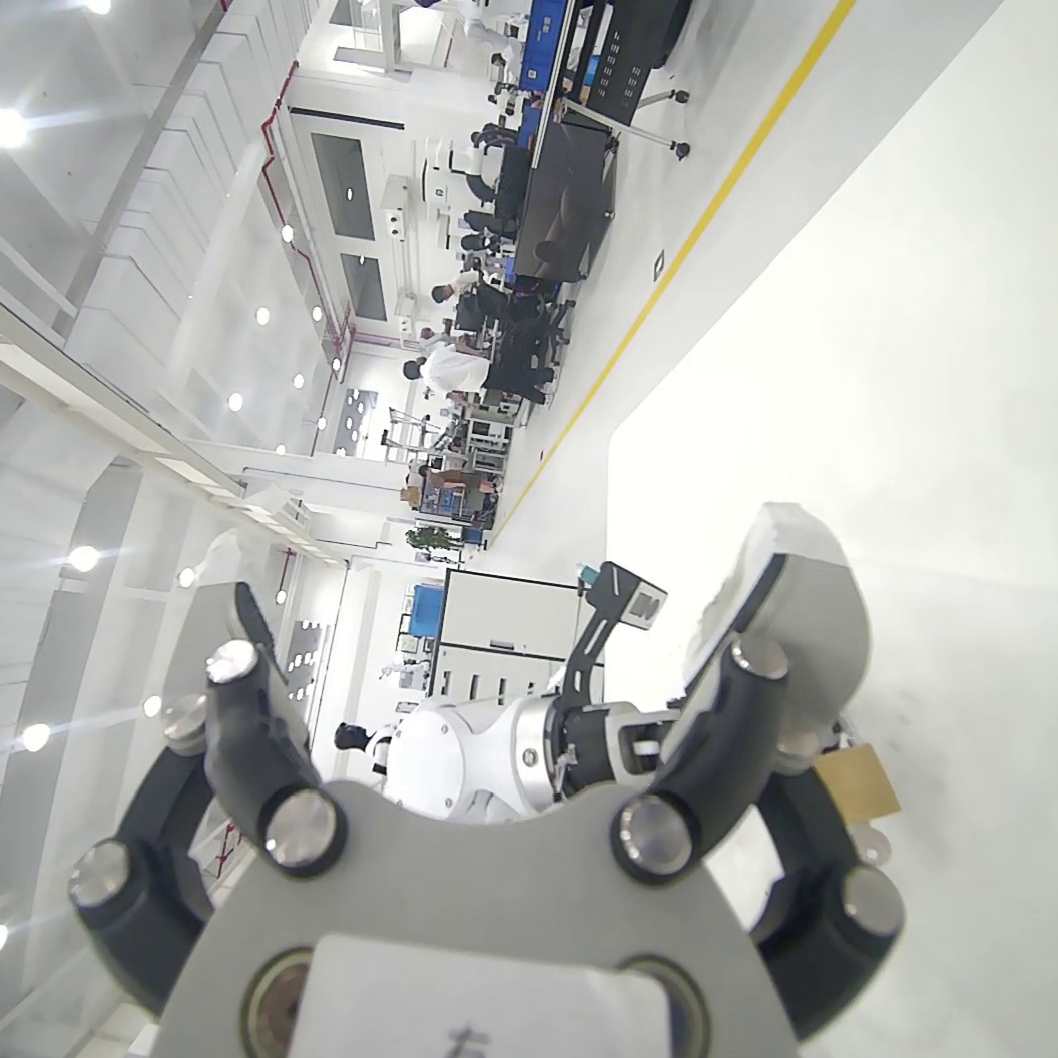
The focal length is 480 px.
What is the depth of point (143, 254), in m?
3.299
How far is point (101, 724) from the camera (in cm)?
379.0
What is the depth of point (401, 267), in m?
6.322
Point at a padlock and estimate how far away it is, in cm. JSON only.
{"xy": [858, 782], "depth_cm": 22.2}
